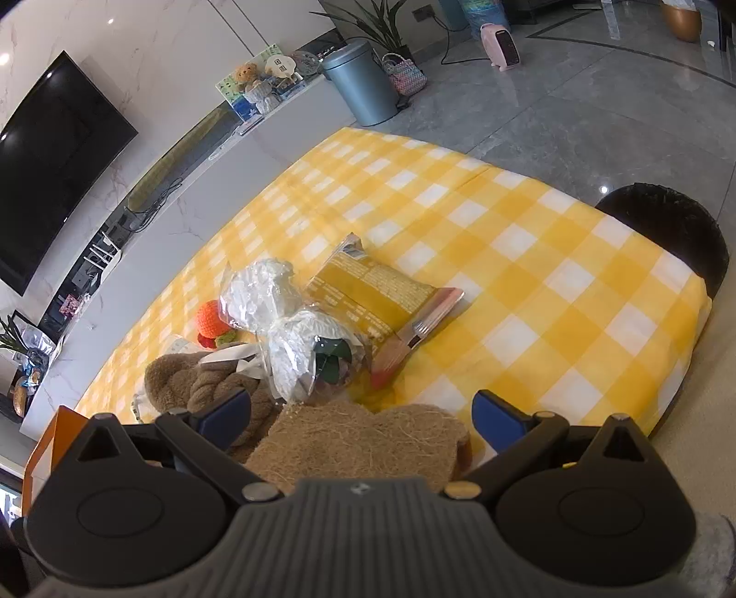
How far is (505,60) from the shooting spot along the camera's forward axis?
3.769 ft

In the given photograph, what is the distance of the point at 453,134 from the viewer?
1.063 m

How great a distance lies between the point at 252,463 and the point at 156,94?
1.770 metres

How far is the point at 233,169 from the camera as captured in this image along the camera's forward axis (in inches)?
55.37

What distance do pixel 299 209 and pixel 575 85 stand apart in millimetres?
1252

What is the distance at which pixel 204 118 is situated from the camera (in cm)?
139.8

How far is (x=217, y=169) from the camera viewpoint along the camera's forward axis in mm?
1369

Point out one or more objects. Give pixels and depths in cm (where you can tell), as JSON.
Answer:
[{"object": "sponge", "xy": [359, 446], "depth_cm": 16.7}, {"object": "black stool", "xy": [667, 230]}, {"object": "plush", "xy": [202, 386], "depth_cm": 21.2}, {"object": "yellow checked cloth", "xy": [529, 257], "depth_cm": 22.9}, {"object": "yellow snack packet", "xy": [377, 299], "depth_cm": 23.7}]

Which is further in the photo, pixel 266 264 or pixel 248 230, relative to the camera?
pixel 248 230

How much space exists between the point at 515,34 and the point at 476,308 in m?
2.245

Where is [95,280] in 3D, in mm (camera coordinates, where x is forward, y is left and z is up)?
(1429, 1423, 151)

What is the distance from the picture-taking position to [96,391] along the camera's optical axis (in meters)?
0.485

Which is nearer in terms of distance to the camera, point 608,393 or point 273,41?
point 608,393

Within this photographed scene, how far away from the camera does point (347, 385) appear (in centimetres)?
21.0

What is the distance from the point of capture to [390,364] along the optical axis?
22.6cm

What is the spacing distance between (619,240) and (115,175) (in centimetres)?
191.0

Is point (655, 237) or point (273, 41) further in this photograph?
point (273, 41)

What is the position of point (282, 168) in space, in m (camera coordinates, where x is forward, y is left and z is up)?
(1.513, 0.381, 0.666)
